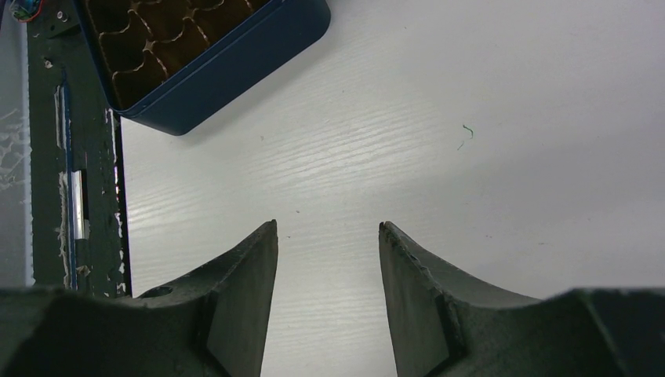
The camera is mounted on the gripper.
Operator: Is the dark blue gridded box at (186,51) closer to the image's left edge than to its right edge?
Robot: yes
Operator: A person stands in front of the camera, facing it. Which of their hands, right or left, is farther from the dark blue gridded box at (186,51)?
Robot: left
